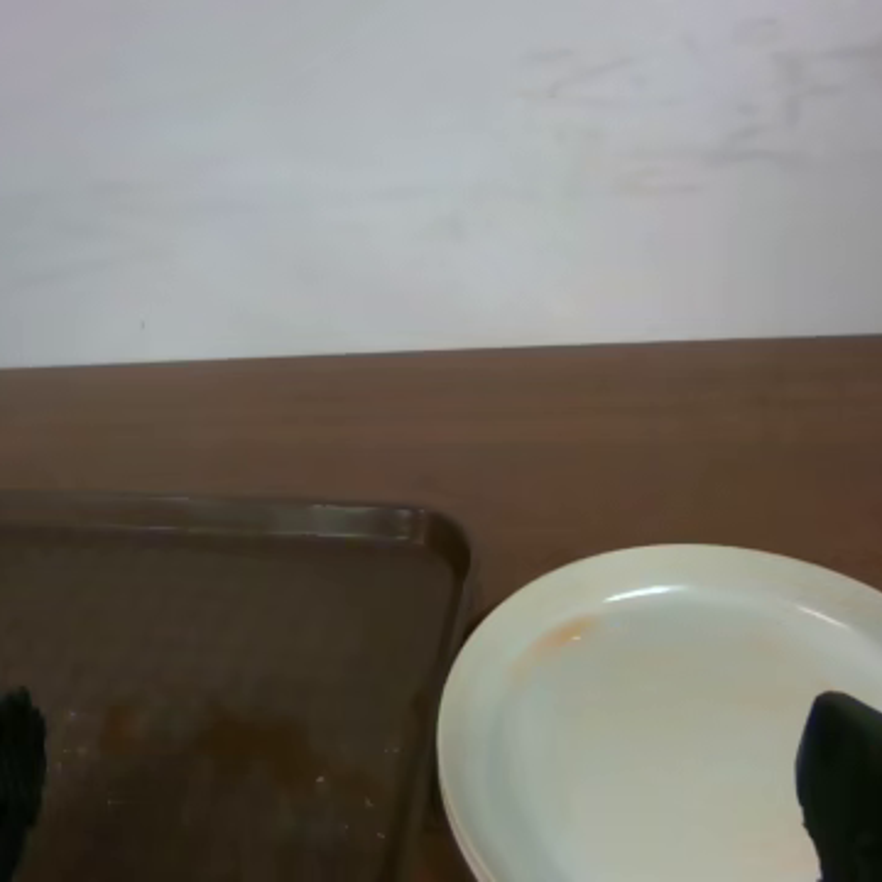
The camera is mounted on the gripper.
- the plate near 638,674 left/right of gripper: right
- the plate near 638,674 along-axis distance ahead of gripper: 176 millimetres
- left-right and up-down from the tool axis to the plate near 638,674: right 86 millimetres; down 145 millimetres
